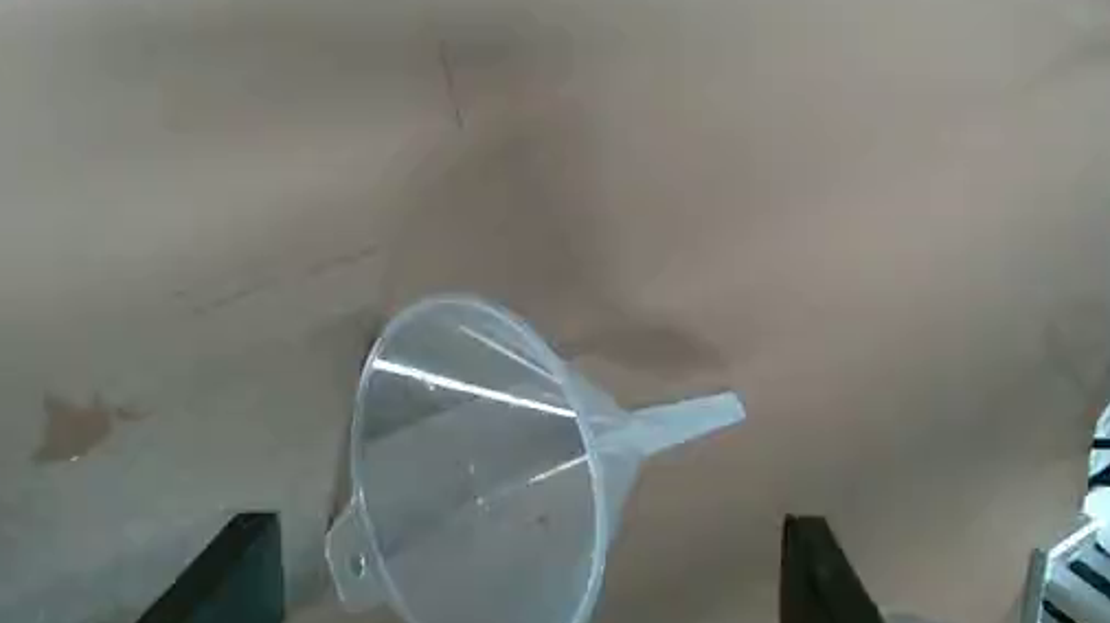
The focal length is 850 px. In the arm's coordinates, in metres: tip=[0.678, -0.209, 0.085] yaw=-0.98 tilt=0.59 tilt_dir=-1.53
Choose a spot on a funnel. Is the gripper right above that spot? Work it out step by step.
Funnel: at (494, 463)
Going straight down, the gripper lands at: (396, 341)
Gap right in the image ≈ 0.025 m
Gap up in the image ≈ -0.049 m
Image right, in the arm's axes = (cos(yaw), sin(yaw)) = (cos(-0.98), sin(-0.98)) = (0.557, -0.830)
Image up, in the arm's axes = (-sin(yaw), cos(yaw)) = (0.830, 0.557)
Move = gap right × image right + gap up × image up = 0.025 × (0.557, -0.830) + (-0.049) × (0.830, 0.557) = (-0.027, -0.048) m
Target = tip + move = (0.678, -0.209) + (-0.027, -0.048) = (0.651, -0.257) m
Distance to move = √((-0.027)² + (-0.048)²) = 0.055 m
Lined up (within 0.02 m)? 0.055 ≥ 0.02, so no
